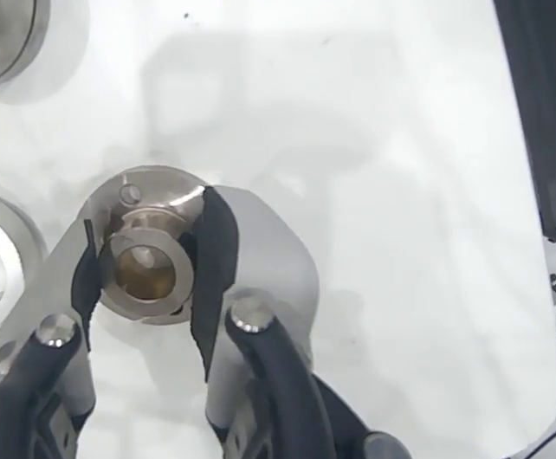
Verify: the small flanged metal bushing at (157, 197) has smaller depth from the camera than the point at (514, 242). Yes.
